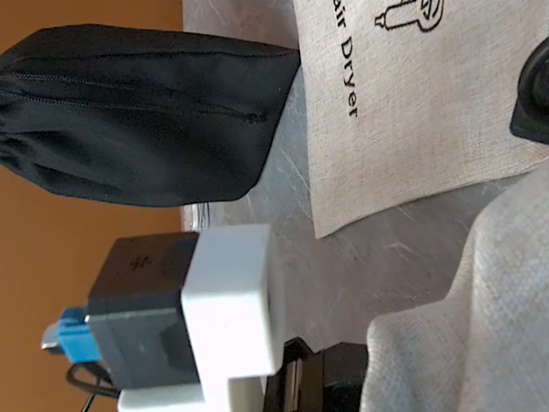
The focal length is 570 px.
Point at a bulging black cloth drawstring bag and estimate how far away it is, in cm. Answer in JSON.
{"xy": [120, 115], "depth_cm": 39.7}
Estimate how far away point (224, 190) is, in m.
0.49
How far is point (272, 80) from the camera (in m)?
0.43
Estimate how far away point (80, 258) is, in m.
0.71
